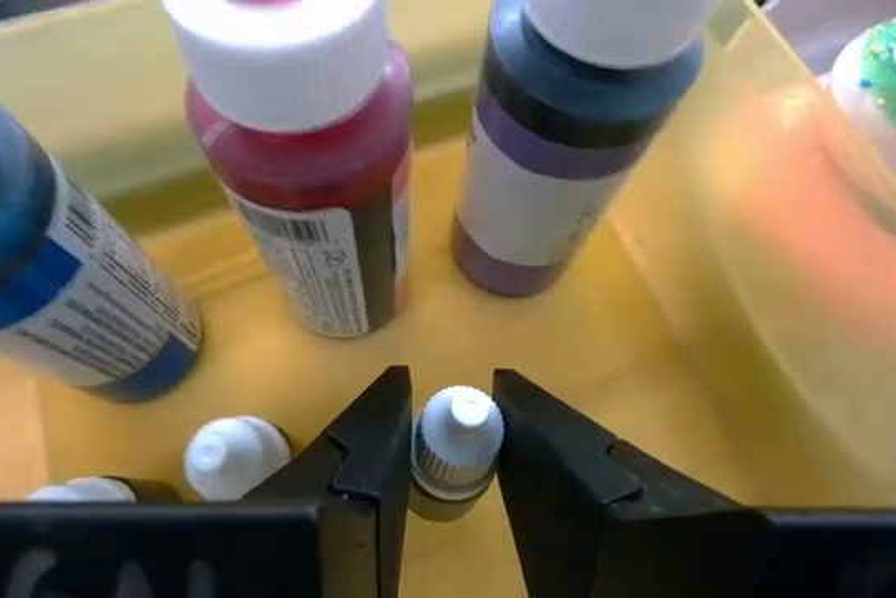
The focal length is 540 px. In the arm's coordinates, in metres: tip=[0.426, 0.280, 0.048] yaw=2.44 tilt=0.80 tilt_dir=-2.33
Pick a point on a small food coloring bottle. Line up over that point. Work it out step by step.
Small food coloring bottle: pixel (457, 447)
Spot straight below the gripper: (461, 397)
Error right in the image ≈ -0.004 m
Error up in the image ≈ -0.014 m
Image right, in the arm's axes = (cos(yaw), sin(yaw)) = (cos(2.44), sin(2.44)) = (-0.764, 0.645)
Image up, in the arm's axes = (-sin(yaw), cos(yaw)) = (-0.645, -0.764)
Move = error right × image right + error up × image up = -0.004 × (-0.764, 0.645) + (-0.014) × (-0.645, -0.764) = (0.012, 0.008) m
Goal = tip + move = (0.426, 0.280) + (0.012, 0.008) = (0.438, 0.288) m
Distance to move = √(0.012² + 0.008²) = 0.014 m
Lined up already (within 0.02 m)? 0.014 < 0.02, so yes
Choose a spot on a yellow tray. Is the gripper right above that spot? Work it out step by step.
Yellow tray: pixel (740, 283)
Spot straight below the gripper: (461, 397)
Error right in the image ≈ 0.068 m
Error up in the image ≈ 0.028 m
Image right, in the arm's axes = (cos(yaw), sin(yaw)) = (cos(2.44), sin(2.44)) = (-0.764, 0.645)
Image up, in the arm's axes = (-sin(yaw), cos(yaw)) = (-0.645, -0.764)
Move = error right × image right + error up × image up = 0.068 × (-0.764, 0.645) + 0.028 × (-0.645, -0.764) = (-0.070, 0.022) m
Goal = tip + move = (0.426, 0.280) + (-0.070, 0.022) = (0.356, 0.302) m
Distance to move = √((-0.070)² + 0.022²) = 0.073 m
Lined up (within 0.02 m)? 0.073 ≥ 0.02, so no
